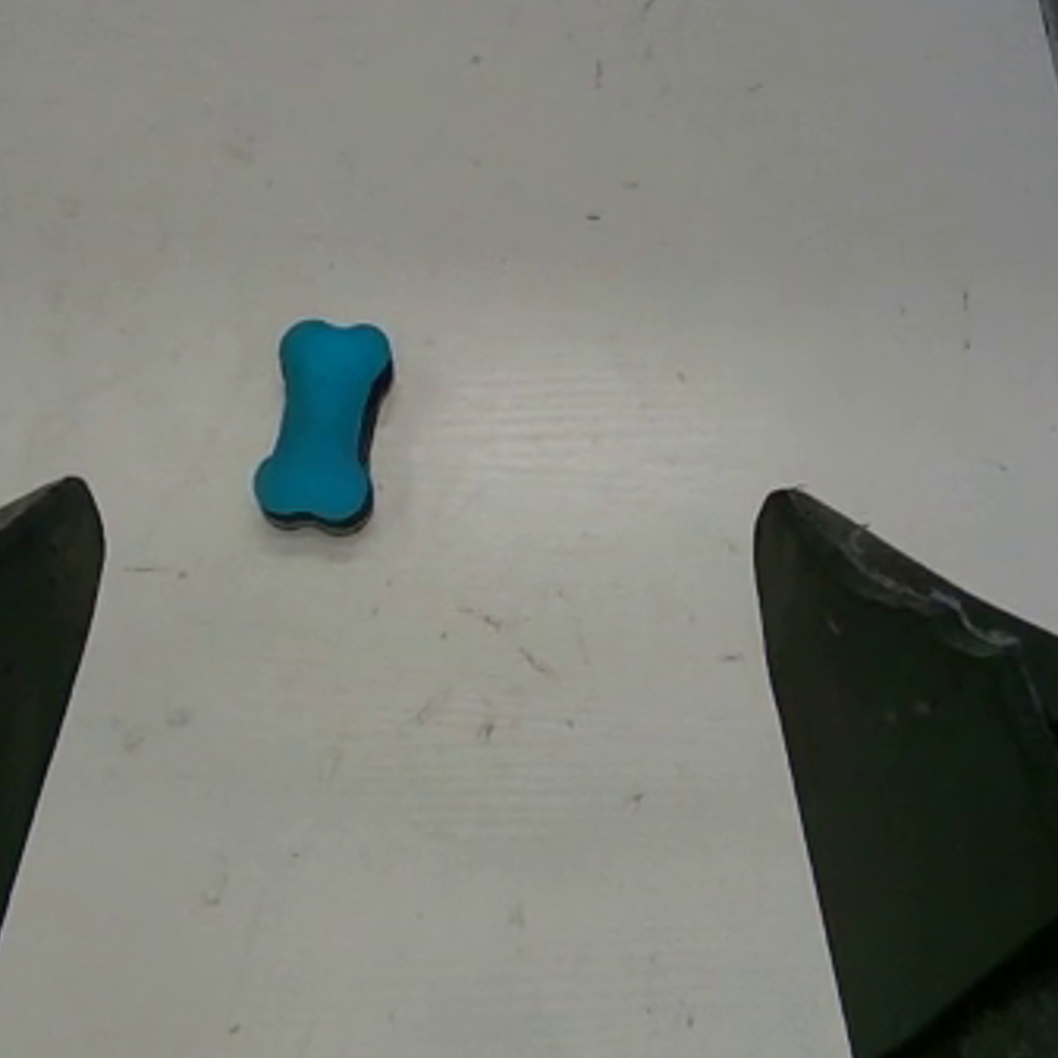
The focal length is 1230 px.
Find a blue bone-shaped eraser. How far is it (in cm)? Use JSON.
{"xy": [309, 478], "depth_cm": 40.9}
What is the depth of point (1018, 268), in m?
0.46
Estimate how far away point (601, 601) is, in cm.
41.3
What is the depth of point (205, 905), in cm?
37.4
